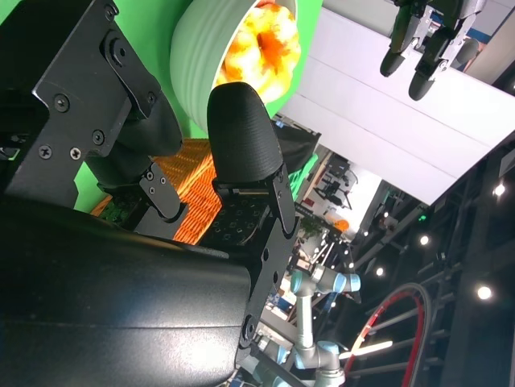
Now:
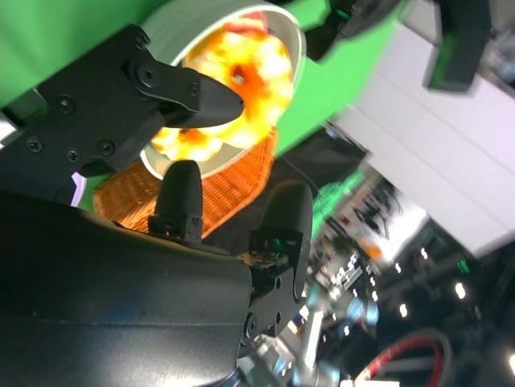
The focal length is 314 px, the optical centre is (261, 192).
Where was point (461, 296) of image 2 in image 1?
[426, 245]
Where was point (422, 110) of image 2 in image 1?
[358, 84]
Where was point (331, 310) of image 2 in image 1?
[316, 290]
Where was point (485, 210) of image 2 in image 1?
[431, 165]
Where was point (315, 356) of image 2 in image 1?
[312, 337]
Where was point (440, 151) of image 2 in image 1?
[382, 119]
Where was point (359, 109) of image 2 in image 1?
[300, 94]
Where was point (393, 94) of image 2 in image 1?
[329, 74]
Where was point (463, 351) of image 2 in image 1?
[439, 295]
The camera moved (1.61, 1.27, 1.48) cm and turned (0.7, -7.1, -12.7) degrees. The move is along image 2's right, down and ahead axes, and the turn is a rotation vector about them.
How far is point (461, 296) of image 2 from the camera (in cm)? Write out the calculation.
In image 1: (426, 245)
Lens distortion: small
Without the rotation = (426, 245) rotated by (-0.7, 7.1, 12.7) degrees = (462, 295)
Shift in x = 462 - 461 = 1 px, too small to triangulate
Depth ≈ 427.8 cm
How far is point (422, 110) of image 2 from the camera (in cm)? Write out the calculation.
In image 1: (358, 84)
Lens distortion: small
Without the rotation = (358, 84) rotated by (-0.7, 7.1, 12.7) degrees = (424, 112)
Shift in x = 424 - 422 = 2 px, too small to triangulate
Depth ≈ 232.6 cm
